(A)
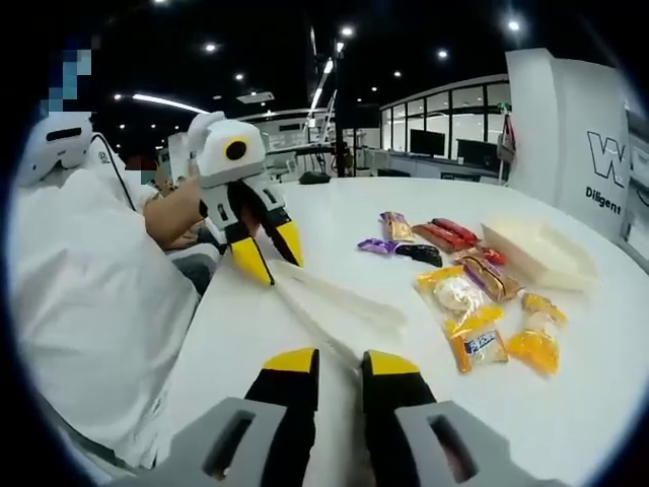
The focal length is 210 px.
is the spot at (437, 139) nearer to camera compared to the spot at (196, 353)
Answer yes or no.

No

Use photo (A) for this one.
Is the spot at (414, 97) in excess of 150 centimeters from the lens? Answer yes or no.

Yes

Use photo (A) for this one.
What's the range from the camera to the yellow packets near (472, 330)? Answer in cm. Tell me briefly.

Roughly 11.8 centimeters.

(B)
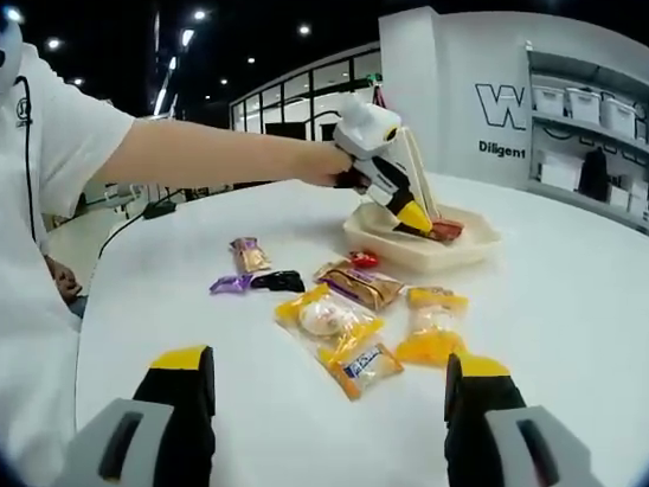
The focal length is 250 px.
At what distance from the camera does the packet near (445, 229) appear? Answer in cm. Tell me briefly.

Roughly 31.4 centimeters from the viewpoint.

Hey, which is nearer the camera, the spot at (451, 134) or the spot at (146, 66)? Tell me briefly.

The spot at (146, 66) is the nearer one.

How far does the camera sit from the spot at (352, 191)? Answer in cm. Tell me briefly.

Somewhere near 64.6 centimeters.

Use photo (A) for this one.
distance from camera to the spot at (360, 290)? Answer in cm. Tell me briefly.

It's roughly 18.0 centimeters from the lens.

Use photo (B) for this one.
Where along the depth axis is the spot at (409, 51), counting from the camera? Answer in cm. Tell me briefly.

The depth is 201.6 centimeters.

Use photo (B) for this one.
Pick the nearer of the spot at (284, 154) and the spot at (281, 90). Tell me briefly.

The spot at (284, 154) is closer to the camera.

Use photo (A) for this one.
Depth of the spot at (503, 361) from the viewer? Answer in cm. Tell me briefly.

It's roughly 9.7 centimeters from the lens.

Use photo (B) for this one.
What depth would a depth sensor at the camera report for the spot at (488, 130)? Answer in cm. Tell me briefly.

Around 196.7 centimeters.

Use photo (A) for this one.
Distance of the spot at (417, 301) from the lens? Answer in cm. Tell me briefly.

It's roughly 16.2 centimeters from the lens.

